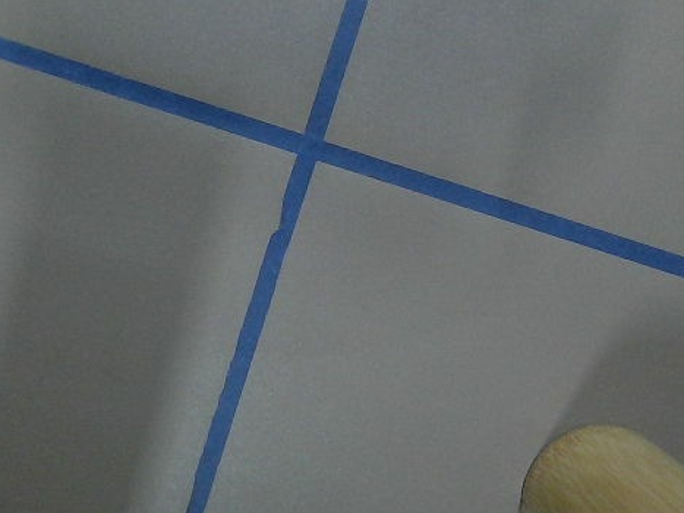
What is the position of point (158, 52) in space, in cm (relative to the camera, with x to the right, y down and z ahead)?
(-8.9, -9.9, 32.4)

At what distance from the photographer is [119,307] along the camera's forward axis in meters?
0.337

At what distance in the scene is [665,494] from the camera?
28.1 centimetres

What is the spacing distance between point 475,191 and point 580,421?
0.131m

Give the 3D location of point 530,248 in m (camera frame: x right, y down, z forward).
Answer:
(0.095, -0.004, 0.343)

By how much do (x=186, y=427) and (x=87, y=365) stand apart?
0.059 meters

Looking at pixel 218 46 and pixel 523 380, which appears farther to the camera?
pixel 523 380

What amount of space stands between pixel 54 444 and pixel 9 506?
0.041 metres

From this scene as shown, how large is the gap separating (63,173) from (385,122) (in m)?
0.161

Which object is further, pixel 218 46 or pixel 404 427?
pixel 404 427

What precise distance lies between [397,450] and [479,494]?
49 mm

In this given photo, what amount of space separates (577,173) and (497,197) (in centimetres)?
4.1

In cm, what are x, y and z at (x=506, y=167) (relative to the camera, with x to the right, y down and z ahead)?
(8.1, -4.4, 33.8)

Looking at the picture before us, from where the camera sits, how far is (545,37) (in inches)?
13.07

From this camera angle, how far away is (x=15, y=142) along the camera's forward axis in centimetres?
32.5

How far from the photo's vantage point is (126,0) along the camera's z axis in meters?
0.320

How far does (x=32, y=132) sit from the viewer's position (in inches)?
12.78

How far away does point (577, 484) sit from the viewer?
317 millimetres

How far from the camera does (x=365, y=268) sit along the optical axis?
0.341m

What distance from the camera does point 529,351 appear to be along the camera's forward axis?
0.349 m
